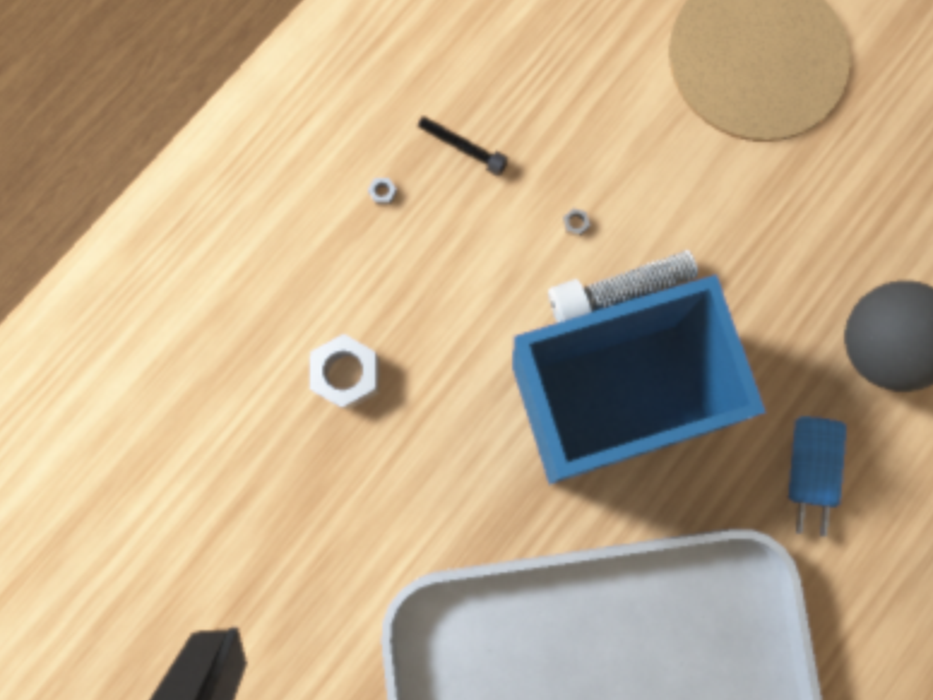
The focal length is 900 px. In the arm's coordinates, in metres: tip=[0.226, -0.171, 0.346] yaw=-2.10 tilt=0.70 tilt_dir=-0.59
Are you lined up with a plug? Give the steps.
Plug: pixel (816, 467)
Where the gripper would land if it went straight down: (531, 549)
Offset right in the image ≈ 0.143 m
Offset up in the image ≈ 0.041 m
Image right, in the arm's axes = (cos(yaw), sin(yaw)) = (cos(-2.10), sin(-2.10)) = (-0.505, -0.863)
Image up, in the arm's axes = (-sin(yaw), cos(yaw)) = (0.863, -0.505)
Move = offset right * image right + offset up * image up = 0.143 * (-0.505, -0.863) + 0.041 * (0.863, -0.505) = (-0.037, -0.144) m
New position = tip + move = (0.226, -0.171) + (-0.037, -0.144) = (0.189, -0.315) m
Distance to move = sqrt((-0.037)^2 + (-0.144)^2) = 0.149 m
Lined up (within 0.02 m)? 0.149 >= 0.02, so no
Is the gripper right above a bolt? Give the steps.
Bolt: pixel (621, 287)
Where the gripper would land if it went straight down: (531, 549)
Offset right in the image ≈ 0.045 m
Offset up in the image ≈ 0.133 m
Image right, in the arm's axes = (cos(yaw), sin(yaw)) = (cos(-2.10), sin(-2.10)) = (-0.505, -0.863)
Image up, in the arm's axes = (-sin(yaw), cos(yaw)) = (0.863, -0.505)
Move = offset right * image right + offset up * image up = 0.045 * (-0.505, -0.863) + 0.133 * (0.863, -0.505) = (0.092, -0.106) m
New position = tip + move = (0.226, -0.171) + (0.092, -0.106) = (0.318, -0.277) m
Distance to move = sqrt(0.092^2 + (-0.106)^2) = 0.140 m
Lined up (within 0.02 m)? 0.140 >= 0.02, so no
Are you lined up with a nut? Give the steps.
Nut: pixel (325, 362)
Where the gripper would land if it went straight down: (531, 549)
Offset right in the image ≈ -0.105 m
Offset up in the image ≈ 0.094 m
Image right, in the arm's axes = (cos(yaw), sin(yaw)) = (cos(-2.10), sin(-2.10)) = (-0.505, -0.863)
Image up, in the arm's axes = (-sin(yaw), cos(yaw)) = (0.863, -0.505)
Move = offset right * image right + offset up * image up = -0.105 * (-0.505, -0.863) + 0.094 * (0.863, -0.505) = (0.134, 0.043) m
New position = tip + move = (0.226, -0.171) + (0.134, 0.043) = (0.360, -0.128) m
Distance to move = sqrt(0.134^2 + 0.043^2) = 0.141 m
Lined up (within 0.02 m)? 0.141 >= 0.02, so no
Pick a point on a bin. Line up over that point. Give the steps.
Bin: pixel (633, 378)
Where the gripper would land if it went straight down: (531, 549)
Offset right in the image ≈ 0.053 m
Offset up in the image ≈ 0.088 m
Image right, in the arm's axes = (cos(yaw), sin(yaw)) = (cos(-2.10), sin(-2.10)) = (-0.505, -0.863)
Image up, in the arm's axes = (-sin(yaw), cos(yaw)) = (0.863, -0.505)
Move = offset right * image right + offset up * image up = 0.053 * (-0.505, -0.863) + 0.088 * (0.863, -0.505) = (0.049, -0.090) m
New position = tip + move = (0.226, -0.171) + (0.049, -0.090) = (0.275, -0.261) m
Distance to move = sqrt(0.049^2 + (-0.090)^2) = 0.102 m
Already lined up (within 0.02 m)? 0.102 >= 0.02, so no
